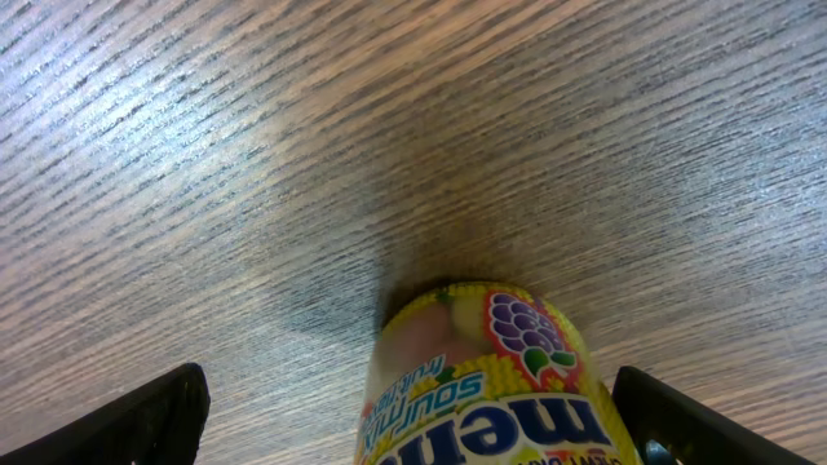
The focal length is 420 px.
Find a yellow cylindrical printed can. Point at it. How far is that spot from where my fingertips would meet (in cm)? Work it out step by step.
Where the fingertips would meet: at (408, 385), depth: about 9.5 cm
Yellow cylindrical printed can: at (486, 394), depth: about 7.5 cm
Ahead = object depth - fingertip depth = 7.5 - 9.5 = -2.0 cm
Right of the fingertips: about 1.4 cm
Down from the fingertips: about -0.6 cm
Straight-line distance = sqrt(ahead^2 + right^2 + down^2) = sqrt((-2.0)^2 + 1.4^2 + (-0.6)^2) = 2.5 cm
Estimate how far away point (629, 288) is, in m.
0.107
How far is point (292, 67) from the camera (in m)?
0.085
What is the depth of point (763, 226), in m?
0.098
